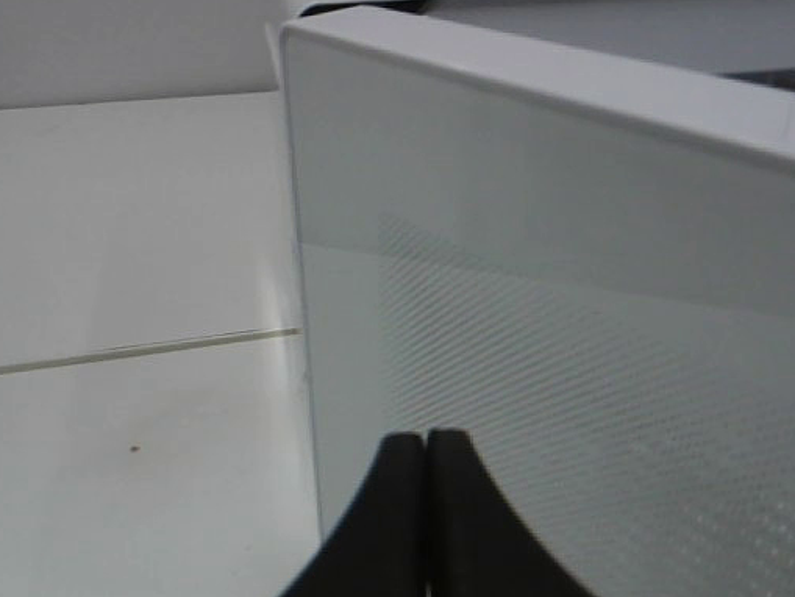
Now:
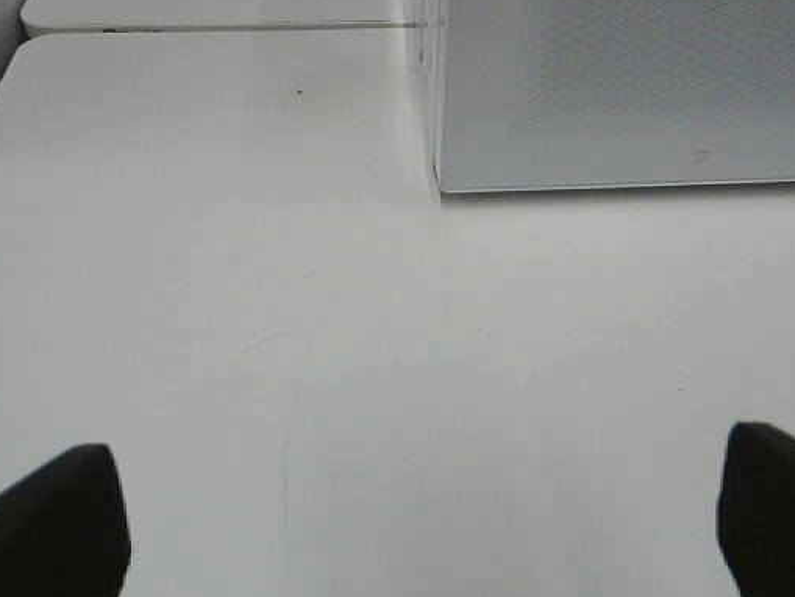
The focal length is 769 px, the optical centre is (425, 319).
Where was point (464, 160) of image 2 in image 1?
hidden
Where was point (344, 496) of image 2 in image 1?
out of view
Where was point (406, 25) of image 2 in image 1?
[286, 333]
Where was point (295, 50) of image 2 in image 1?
[137, 382]
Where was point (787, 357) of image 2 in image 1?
out of view
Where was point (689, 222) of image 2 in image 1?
hidden
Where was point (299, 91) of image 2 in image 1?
[137, 442]
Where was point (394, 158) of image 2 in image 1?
[277, 533]
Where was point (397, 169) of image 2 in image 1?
[282, 552]
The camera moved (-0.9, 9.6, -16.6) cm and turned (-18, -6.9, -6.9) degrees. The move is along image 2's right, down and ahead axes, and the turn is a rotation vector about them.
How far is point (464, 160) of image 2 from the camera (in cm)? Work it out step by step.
Same point in image 1: hidden, so can't triangulate
Estimated depth: about 51.8 cm
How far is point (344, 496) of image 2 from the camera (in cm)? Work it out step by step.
Same point in image 1: out of view, so can't triangulate
Estimated depth: about 40.2 cm
